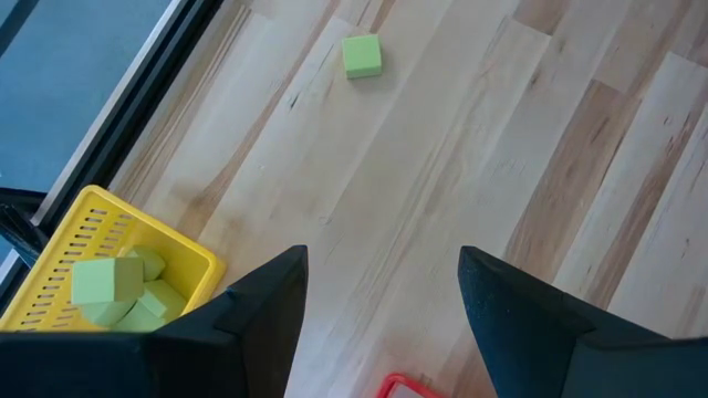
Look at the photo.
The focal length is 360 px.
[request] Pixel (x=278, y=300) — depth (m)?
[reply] 0.08 m
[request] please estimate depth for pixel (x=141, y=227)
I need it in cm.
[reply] 30 cm
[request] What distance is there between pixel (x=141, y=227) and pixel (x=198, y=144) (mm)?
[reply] 85 mm
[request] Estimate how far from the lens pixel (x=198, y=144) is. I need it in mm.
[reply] 312 mm
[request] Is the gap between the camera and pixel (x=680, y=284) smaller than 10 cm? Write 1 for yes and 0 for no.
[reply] 0
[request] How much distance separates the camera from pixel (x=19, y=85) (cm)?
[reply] 111 cm
